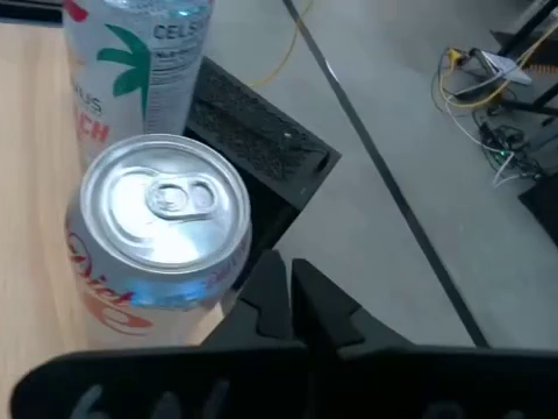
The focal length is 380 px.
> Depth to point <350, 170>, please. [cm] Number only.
183.7
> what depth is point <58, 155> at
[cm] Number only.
24.8
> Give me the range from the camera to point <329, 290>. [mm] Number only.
82
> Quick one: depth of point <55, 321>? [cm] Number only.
20.2
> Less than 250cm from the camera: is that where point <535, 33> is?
nope
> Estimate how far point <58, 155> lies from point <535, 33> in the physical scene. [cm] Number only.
386.8
